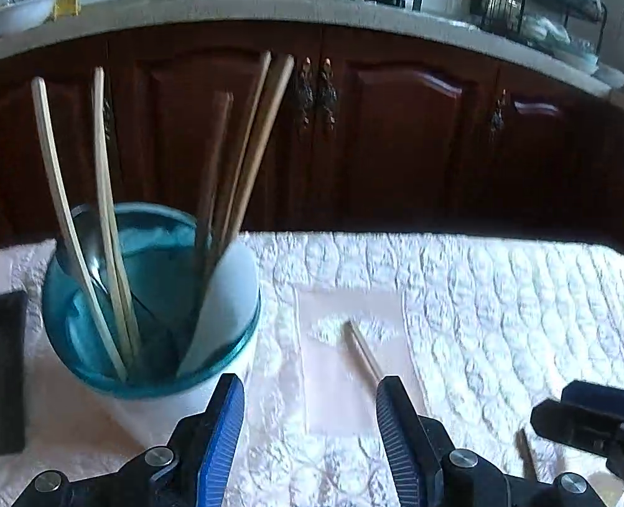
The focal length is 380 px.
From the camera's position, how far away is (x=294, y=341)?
0.312m

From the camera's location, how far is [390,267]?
1.142ft

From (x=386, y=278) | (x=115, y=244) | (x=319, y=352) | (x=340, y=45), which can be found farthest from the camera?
(x=340, y=45)

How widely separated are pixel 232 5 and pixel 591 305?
0.691 m

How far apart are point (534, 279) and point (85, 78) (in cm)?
78.1

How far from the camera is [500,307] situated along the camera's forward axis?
0.349m

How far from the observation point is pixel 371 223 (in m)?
0.899

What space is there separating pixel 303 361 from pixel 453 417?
0.130m

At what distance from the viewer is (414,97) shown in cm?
72.5

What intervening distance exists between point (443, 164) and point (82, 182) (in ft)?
2.599

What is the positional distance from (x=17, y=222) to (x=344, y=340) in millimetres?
825

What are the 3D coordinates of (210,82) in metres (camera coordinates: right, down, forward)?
(-0.184, -0.320, 0.644)

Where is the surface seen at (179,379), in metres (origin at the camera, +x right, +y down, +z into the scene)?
(-0.059, 0.055, 0.156)

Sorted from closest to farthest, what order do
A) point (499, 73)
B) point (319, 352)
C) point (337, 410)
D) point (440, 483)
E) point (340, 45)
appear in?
point (440, 483), point (337, 410), point (319, 352), point (340, 45), point (499, 73)

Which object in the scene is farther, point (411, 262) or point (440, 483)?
point (411, 262)

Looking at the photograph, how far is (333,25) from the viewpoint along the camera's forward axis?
2.006 feet

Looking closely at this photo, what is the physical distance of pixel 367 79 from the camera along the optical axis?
690 millimetres

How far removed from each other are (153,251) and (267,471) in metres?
0.163

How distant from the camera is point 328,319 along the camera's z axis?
326mm

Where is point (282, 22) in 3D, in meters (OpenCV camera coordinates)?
(-0.051, -0.416, 0.597)

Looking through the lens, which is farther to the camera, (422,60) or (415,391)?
(422,60)

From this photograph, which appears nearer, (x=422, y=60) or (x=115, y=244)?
(x=115, y=244)

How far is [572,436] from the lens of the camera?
12.0cm
